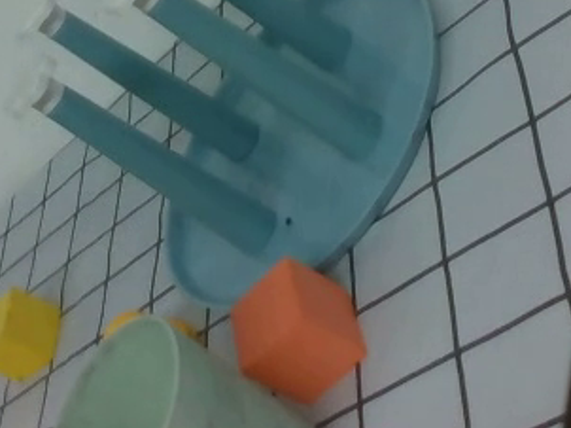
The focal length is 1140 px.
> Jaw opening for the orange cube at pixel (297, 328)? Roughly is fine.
47 millimetres
